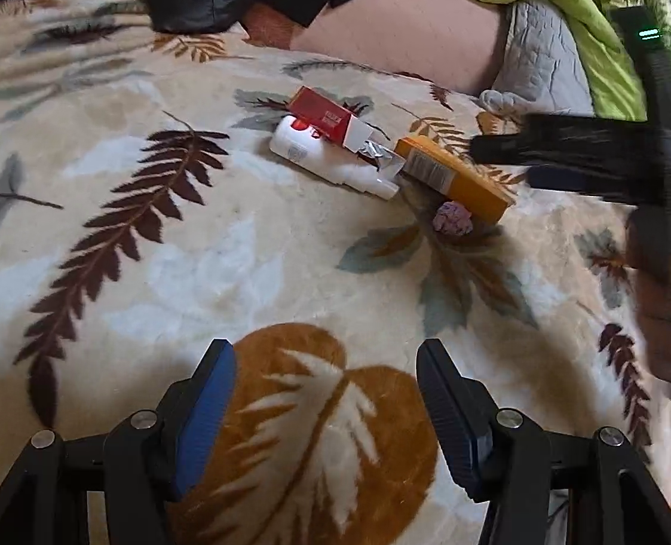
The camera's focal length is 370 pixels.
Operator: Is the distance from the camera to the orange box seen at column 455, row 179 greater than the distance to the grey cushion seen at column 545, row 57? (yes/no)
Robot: no
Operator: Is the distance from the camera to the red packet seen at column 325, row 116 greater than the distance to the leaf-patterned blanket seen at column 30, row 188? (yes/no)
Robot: yes
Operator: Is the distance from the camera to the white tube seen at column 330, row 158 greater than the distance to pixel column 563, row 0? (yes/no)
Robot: no
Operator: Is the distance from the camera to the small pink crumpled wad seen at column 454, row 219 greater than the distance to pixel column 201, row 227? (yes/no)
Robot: yes
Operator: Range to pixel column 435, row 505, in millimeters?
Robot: 134
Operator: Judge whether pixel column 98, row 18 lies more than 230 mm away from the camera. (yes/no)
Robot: yes
